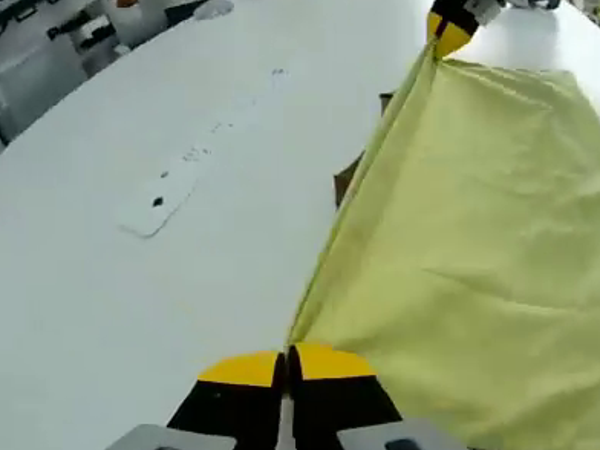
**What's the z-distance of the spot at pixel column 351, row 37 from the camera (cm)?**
Approximately 41.7 cm.

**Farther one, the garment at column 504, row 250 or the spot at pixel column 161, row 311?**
That's the spot at pixel column 161, row 311.

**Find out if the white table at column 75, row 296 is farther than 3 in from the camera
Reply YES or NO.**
YES

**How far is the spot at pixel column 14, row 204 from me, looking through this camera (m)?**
It's 0.305 m away.

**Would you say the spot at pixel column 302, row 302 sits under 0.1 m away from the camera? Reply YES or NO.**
NO

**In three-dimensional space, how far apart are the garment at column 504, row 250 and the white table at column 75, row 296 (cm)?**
Around 27.6 cm, point to point.

